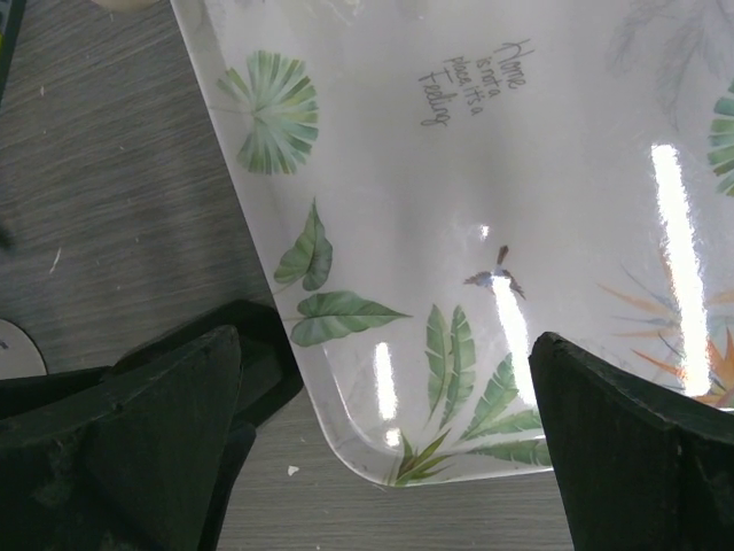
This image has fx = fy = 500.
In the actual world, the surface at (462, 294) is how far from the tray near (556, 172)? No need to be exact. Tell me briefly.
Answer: Estimated: 8 cm.
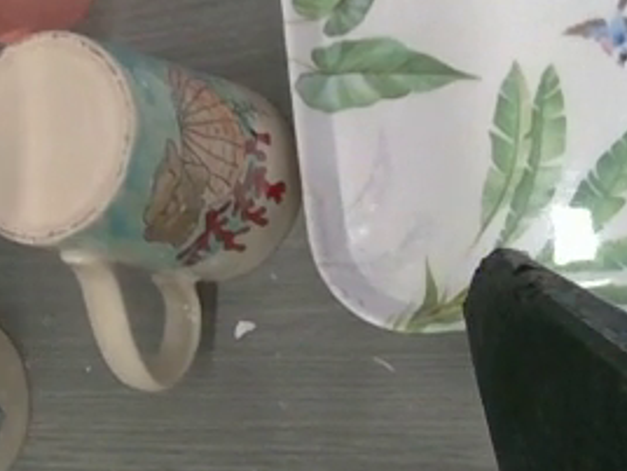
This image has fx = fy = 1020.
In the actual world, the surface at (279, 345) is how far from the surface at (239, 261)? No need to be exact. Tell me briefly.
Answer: Estimated: 4 cm.
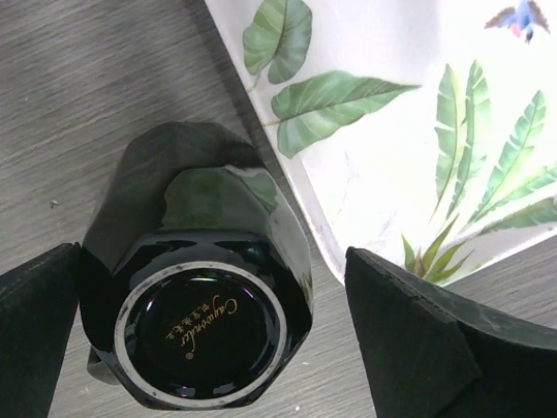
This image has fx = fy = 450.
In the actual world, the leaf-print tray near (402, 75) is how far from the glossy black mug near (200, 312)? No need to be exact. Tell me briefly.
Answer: Estimated: 16 cm.
